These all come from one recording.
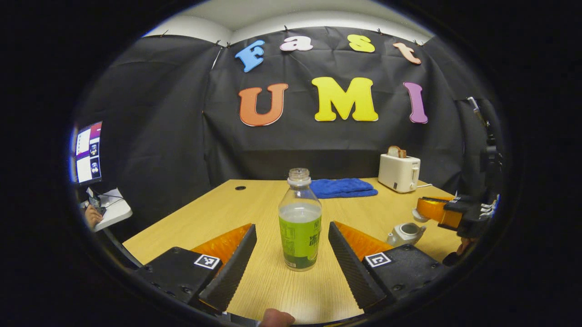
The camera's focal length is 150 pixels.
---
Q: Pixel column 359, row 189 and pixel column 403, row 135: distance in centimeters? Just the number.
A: 46
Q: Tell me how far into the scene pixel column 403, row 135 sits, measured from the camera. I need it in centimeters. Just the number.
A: 59
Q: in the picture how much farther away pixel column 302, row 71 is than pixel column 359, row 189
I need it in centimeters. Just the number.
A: 13
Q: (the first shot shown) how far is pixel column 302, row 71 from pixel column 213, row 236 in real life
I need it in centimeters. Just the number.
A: 87
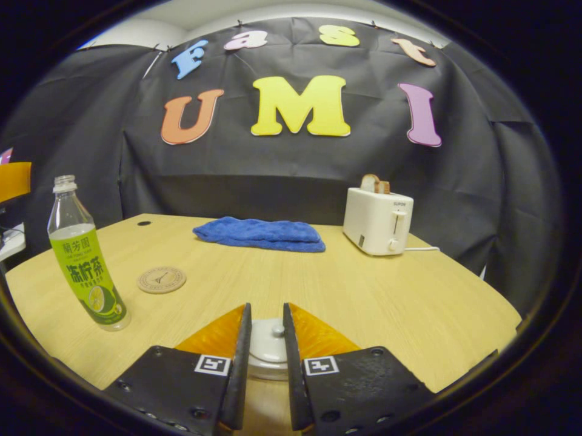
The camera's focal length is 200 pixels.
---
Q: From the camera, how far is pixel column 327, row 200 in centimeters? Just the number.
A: 66
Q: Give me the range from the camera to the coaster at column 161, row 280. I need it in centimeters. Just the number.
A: 27
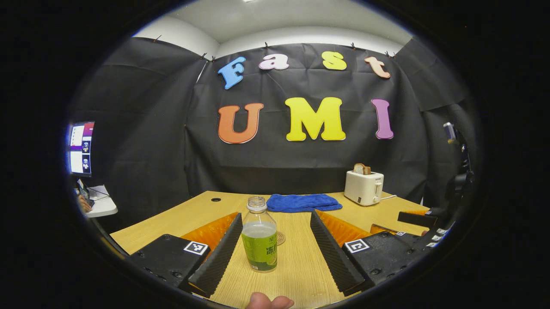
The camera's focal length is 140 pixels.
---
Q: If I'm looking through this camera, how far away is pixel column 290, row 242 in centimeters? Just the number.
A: 28
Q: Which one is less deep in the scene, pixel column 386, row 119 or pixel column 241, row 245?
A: pixel column 241, row 245
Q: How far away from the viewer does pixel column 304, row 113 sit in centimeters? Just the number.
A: 68
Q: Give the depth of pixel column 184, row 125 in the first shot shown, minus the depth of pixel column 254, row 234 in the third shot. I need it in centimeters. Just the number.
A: 47
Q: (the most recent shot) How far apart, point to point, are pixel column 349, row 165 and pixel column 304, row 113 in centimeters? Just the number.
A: 40
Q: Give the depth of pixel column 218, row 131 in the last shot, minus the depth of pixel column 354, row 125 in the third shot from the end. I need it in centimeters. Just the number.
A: 13
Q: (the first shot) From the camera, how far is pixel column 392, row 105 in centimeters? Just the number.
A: 57
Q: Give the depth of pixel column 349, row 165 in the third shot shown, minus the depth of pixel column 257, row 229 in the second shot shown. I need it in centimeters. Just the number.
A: 11
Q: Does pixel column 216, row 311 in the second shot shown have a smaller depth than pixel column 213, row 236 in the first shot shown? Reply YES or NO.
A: YES
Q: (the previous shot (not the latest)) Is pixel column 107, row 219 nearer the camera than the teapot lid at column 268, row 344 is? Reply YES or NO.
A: NO
